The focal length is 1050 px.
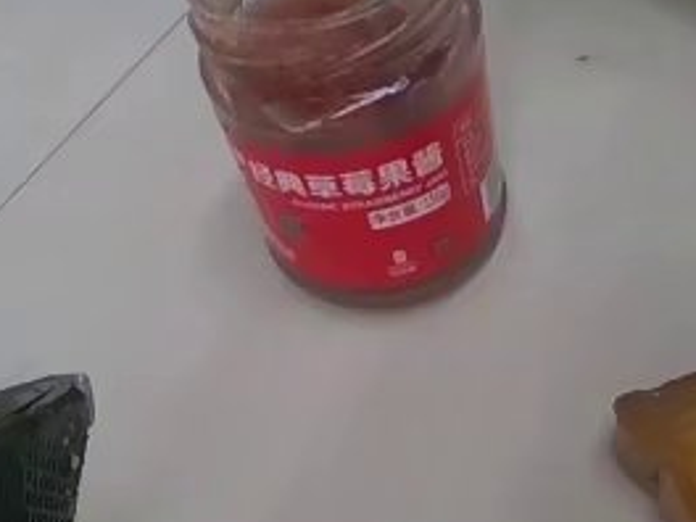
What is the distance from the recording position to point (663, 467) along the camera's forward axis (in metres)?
0.183

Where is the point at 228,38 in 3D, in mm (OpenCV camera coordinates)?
(-22, -41, 197)

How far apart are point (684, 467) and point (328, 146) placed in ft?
0.293

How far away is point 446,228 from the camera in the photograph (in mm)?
228

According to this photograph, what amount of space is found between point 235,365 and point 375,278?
3.8cm

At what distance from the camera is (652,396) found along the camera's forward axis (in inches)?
7.62

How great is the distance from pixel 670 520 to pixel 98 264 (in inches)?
6.08

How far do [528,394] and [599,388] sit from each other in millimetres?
15

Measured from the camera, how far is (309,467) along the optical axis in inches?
8.56

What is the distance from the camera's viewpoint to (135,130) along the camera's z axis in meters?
0.298

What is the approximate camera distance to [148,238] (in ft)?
0.886

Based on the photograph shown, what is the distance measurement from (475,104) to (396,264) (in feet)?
0.129

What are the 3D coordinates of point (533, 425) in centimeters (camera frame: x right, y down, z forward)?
(3.8, 3.4, 21.2)

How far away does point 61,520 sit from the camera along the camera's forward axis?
0.093 metres

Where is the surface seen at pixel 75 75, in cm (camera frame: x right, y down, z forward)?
(-8.3, -5.6, 32.0)

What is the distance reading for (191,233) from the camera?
0.878 ft

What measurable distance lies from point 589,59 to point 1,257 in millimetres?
164

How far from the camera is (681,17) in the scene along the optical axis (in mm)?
281
